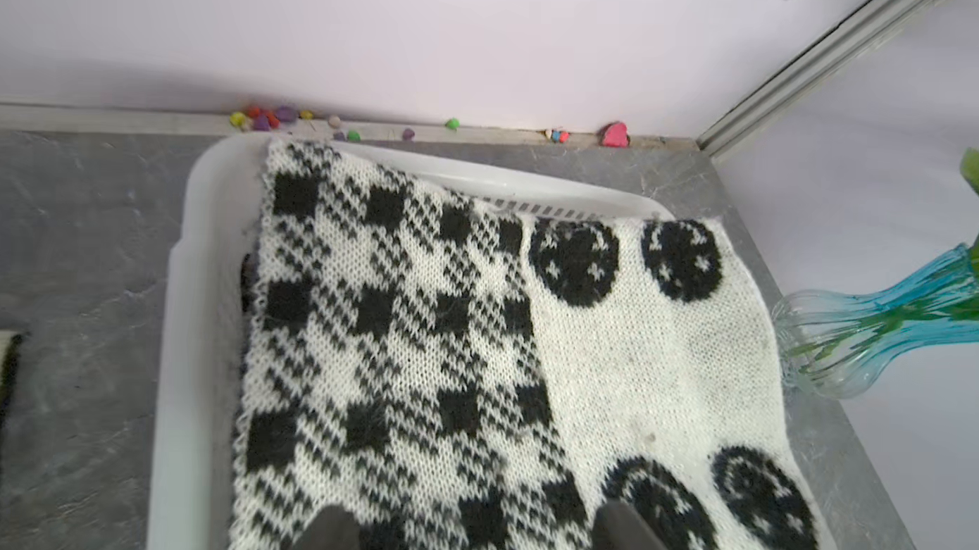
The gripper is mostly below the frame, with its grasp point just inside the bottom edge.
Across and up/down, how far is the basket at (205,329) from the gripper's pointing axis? 10.5 cm left, 2.3 cm down
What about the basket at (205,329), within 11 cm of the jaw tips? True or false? false
